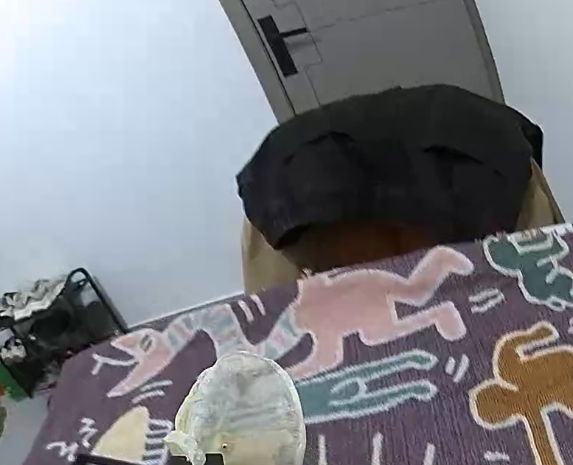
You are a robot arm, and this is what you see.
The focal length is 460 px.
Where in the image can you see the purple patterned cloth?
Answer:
column 441, row 437
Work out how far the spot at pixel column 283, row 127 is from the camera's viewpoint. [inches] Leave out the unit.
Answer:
30.2
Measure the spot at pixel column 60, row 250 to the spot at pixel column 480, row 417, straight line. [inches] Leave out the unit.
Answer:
74.9
